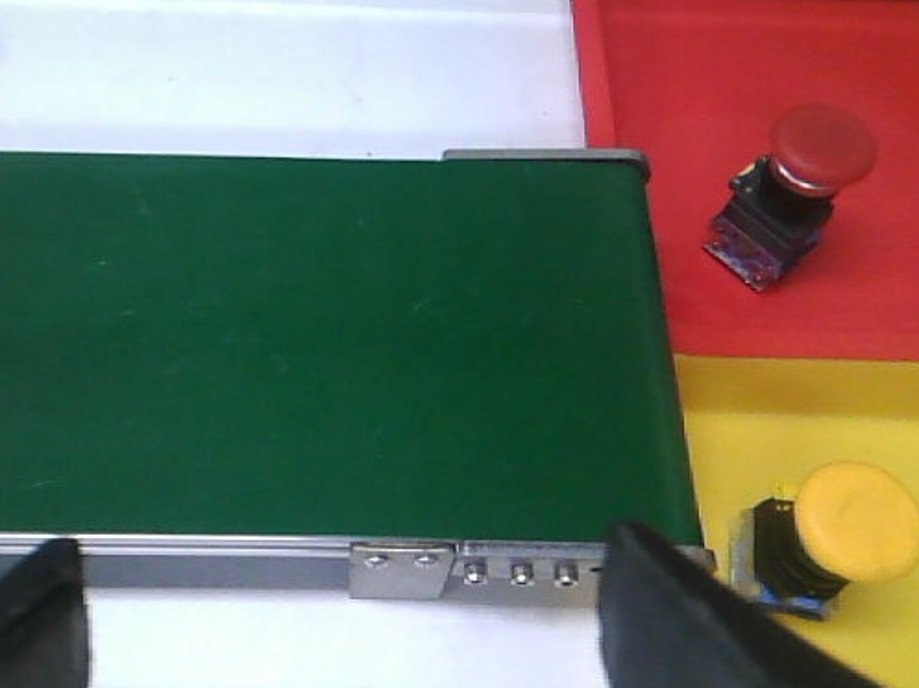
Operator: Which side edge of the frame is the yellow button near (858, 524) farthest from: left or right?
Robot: Left.
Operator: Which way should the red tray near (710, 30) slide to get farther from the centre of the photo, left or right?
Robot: Right.
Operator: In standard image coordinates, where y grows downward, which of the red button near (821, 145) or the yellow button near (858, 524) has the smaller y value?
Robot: The red button.
